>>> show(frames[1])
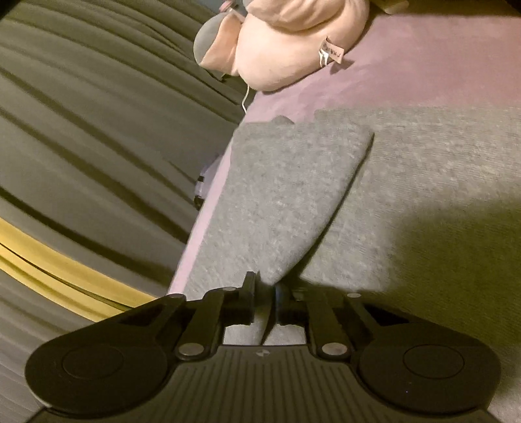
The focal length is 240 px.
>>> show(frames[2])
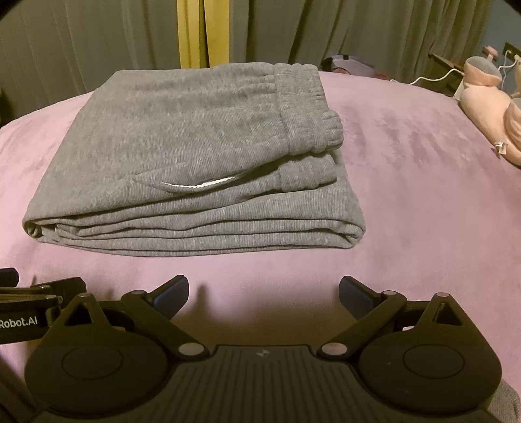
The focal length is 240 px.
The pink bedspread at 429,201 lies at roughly 0.241 m from the camera.
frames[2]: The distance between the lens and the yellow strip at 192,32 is 0.768 m.
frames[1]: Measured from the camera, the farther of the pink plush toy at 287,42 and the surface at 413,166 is the pink plush toy at 287,42.
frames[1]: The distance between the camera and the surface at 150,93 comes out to 0.903 m.
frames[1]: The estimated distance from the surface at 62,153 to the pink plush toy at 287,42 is 0.990 m.
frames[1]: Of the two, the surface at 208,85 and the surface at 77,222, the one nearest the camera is the surface at 77,222.
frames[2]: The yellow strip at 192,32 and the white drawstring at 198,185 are 0.992 m apart.
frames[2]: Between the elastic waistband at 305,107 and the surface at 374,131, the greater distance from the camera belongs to the surface at 374,131.
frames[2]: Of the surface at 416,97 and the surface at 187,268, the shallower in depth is the surface at 187,268.
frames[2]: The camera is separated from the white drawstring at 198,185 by 0.182 m.
